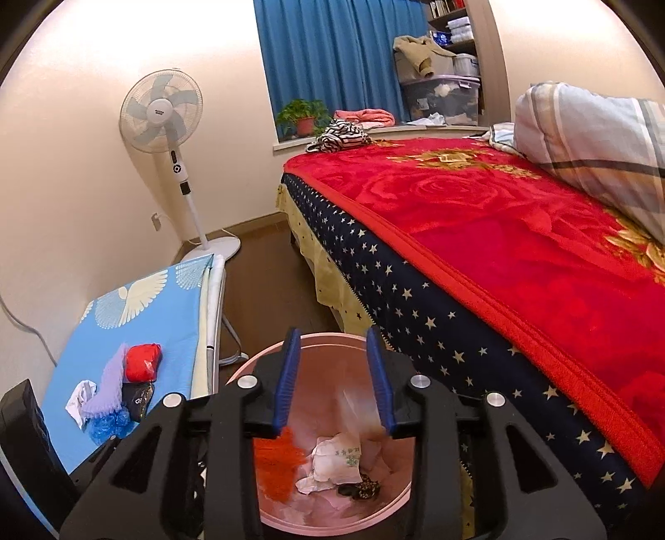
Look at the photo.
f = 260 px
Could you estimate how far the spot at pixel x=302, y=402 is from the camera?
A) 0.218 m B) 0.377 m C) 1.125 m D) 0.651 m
B
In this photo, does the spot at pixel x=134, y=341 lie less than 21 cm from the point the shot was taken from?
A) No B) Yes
A
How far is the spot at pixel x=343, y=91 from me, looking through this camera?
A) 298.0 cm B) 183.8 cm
B
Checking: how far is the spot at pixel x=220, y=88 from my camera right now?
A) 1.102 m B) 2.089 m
A
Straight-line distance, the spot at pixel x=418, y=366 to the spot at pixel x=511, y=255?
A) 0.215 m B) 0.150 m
B
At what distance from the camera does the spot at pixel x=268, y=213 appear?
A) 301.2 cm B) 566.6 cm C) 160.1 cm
C
